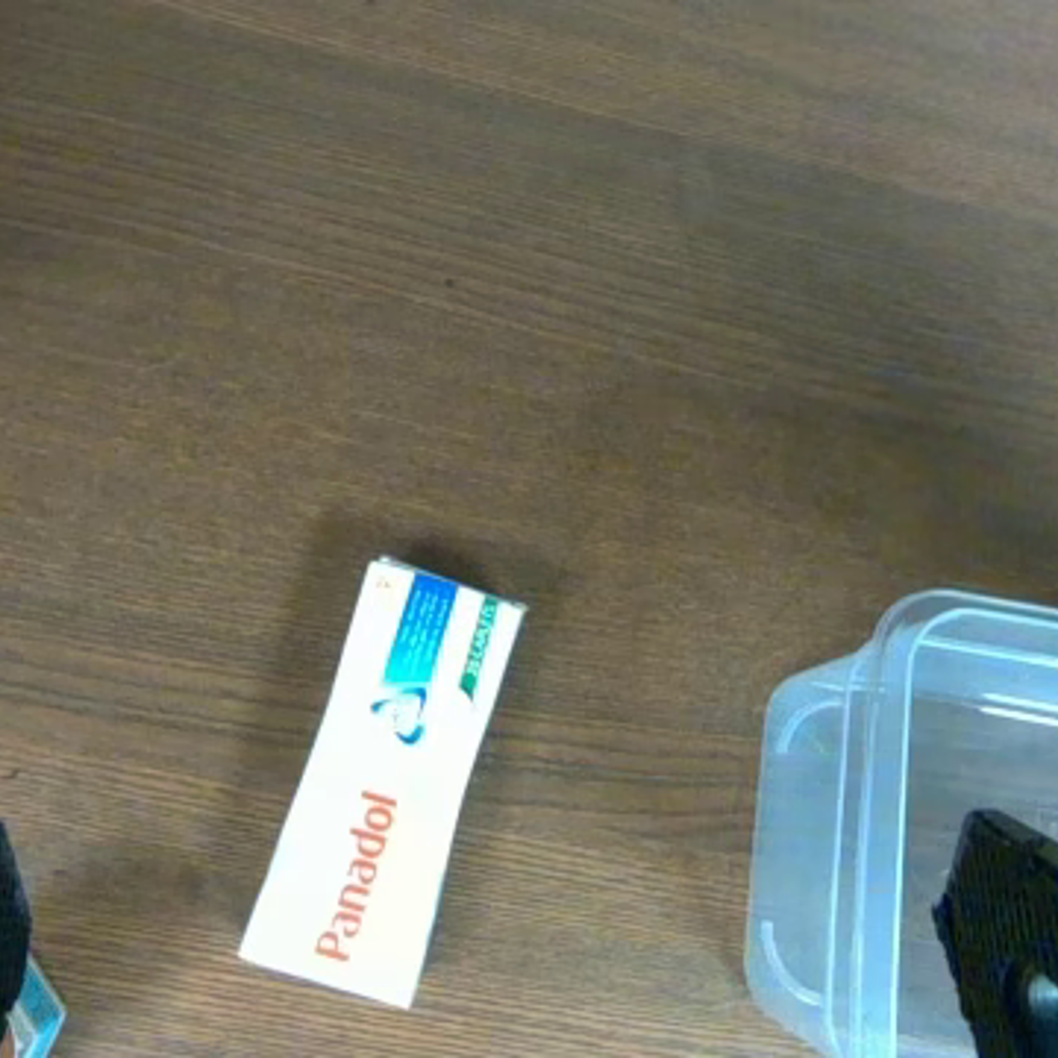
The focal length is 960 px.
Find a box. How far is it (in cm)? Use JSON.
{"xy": [336, 930], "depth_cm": 27.0}
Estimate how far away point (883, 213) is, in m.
0.40
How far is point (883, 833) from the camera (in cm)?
22.8
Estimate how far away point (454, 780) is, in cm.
28.4
